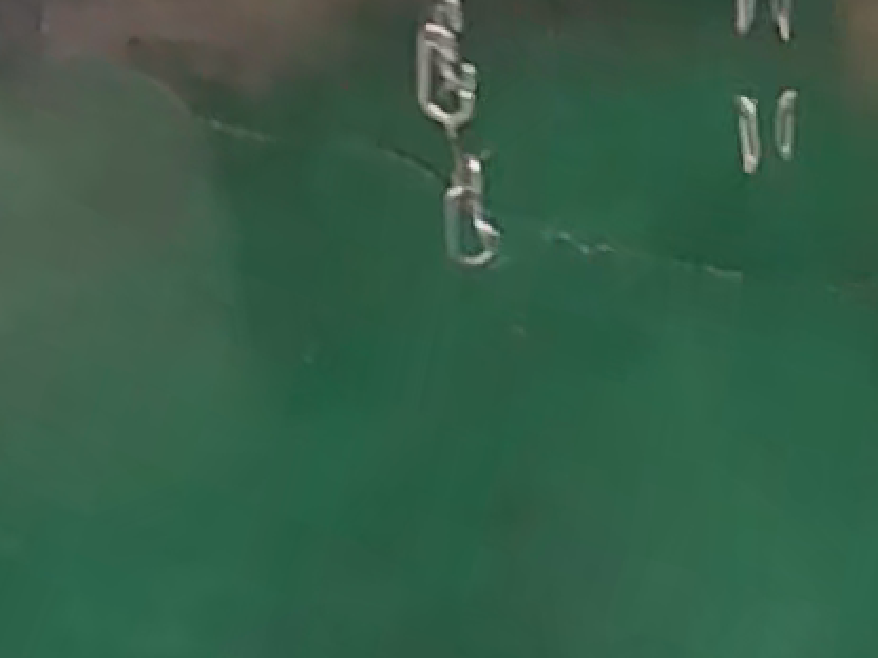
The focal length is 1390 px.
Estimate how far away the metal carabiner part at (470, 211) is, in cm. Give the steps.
Endpoints: (462, 154), (481, 267)
Actual size ≈ 4.0 cm
Apparent size = √((481 − 462)² + (267 − 154)²) = 115 px
Distance from the camera = focal length × actual size / apparent size = 1390 × 4.0 / 115 = 48.3 cm
